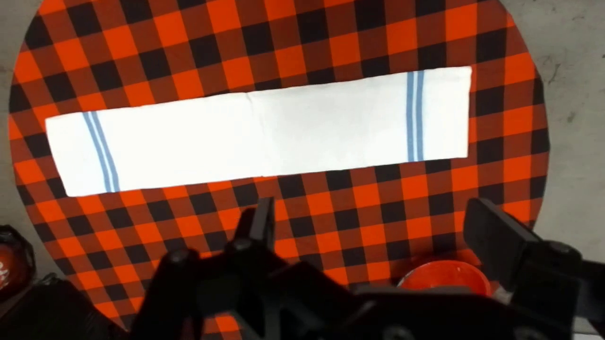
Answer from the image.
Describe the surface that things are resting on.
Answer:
It is a round surface with a red-and-black checked pattern.
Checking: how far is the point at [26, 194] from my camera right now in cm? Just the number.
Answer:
62.0
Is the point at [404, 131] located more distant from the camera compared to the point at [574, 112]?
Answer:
no
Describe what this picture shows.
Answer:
A long, folded white cloth with blue stripes near its ends lies on a round red-and-black checked surface, with dark gripper parts and a red, rounded object along the bottom of the view.
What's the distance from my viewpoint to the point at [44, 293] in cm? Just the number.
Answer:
146.0
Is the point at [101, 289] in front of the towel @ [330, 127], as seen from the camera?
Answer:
no
